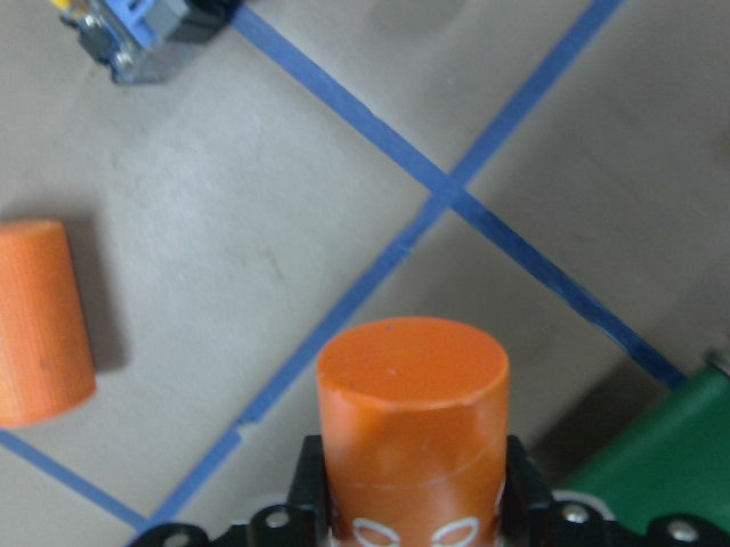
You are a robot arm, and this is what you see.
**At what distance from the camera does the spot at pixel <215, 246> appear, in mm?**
241

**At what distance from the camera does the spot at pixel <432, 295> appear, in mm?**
247

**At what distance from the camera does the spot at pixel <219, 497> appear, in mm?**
279

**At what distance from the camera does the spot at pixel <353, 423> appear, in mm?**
119

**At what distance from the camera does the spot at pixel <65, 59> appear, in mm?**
219

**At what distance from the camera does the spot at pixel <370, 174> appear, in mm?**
231

